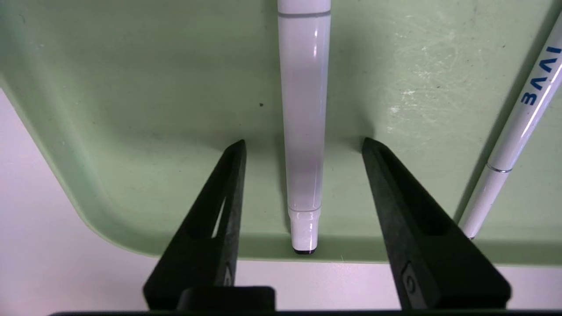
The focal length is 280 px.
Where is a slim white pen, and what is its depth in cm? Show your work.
Pixel: (543, 81)
Endpoints: (507, 122), (531, 134)
Apparent span = √((531 - 507)² + (134 - 122)²) = 27 px
Real span ≈ 1.0 cm
Distance = focal length × real span / apparent span = 280 × 1.0 / 27 = 10.4 cm
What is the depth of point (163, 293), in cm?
6.0
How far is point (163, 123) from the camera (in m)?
0.113
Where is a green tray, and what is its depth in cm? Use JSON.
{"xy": [139, 79], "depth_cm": 10.2}
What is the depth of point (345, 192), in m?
0.133
